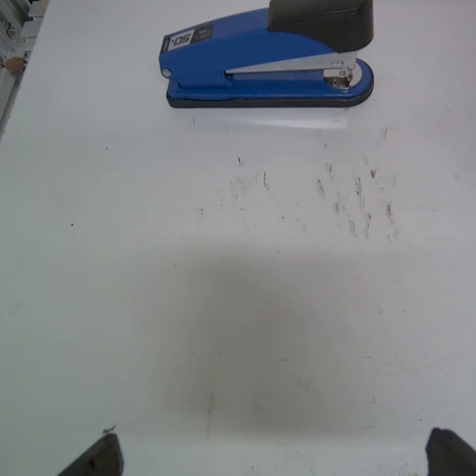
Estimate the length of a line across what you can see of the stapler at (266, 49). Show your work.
True size ≈ 13.3 cm
Opposite edges: (160, 50), (358, 49)
Size in pixels = √((358 - 160)² + (50 - 49)²) = 198 px
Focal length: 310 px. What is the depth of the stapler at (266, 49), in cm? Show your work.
Depth = focal length × true size / size in pixels = 310 × 13.3 / 198 = 20.8 cm
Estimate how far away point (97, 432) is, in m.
0.174
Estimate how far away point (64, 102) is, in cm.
25.8
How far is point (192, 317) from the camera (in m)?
0.191
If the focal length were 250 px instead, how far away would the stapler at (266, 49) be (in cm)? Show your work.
Depth = focal length × true size / size in pixels = 250 × 13.3 / 198 = 16.8 cm
